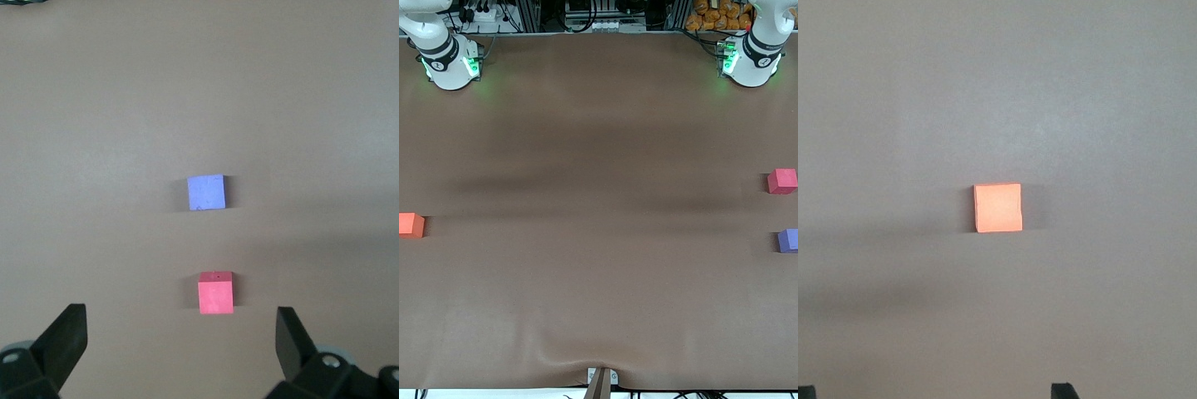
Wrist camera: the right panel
how much further does the gripper need to advance to be level with the orange block at pixel (998, 209)
I need it in cm.
Around 40.0 cm
tell me up or down in the wrist image to point at the orange block at pixel (998, 209)
Up
I need to center on the orange block at pixel (998, 209). Shift left or right?
Right
